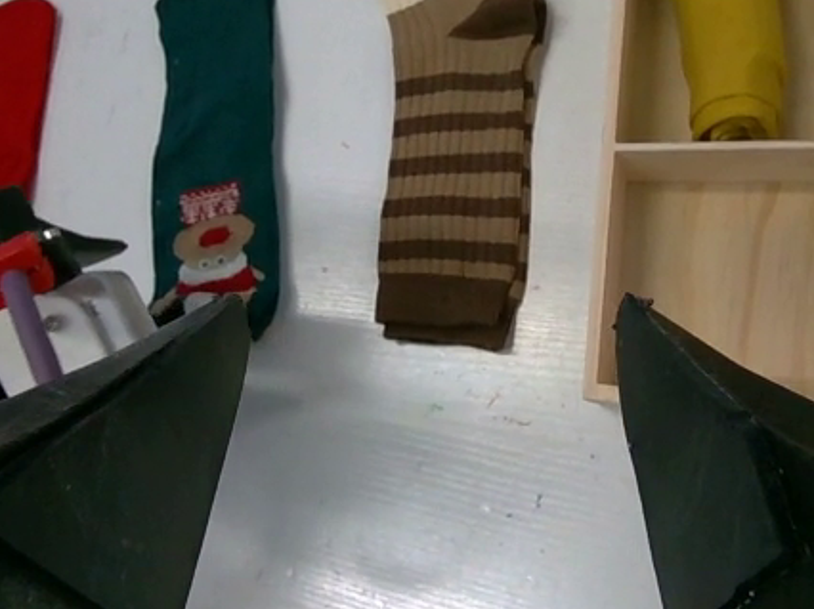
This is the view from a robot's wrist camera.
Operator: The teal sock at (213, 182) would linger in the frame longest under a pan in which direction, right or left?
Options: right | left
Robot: left
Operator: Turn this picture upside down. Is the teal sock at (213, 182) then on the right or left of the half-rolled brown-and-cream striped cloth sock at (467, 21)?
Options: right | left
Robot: right
